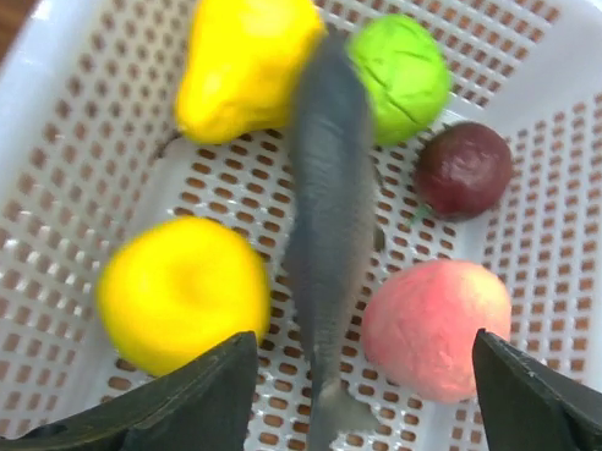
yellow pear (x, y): column 244, row 58
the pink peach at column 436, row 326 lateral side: Right
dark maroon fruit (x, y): column 464, row 168
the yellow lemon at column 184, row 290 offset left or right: 7.4 cm to the left
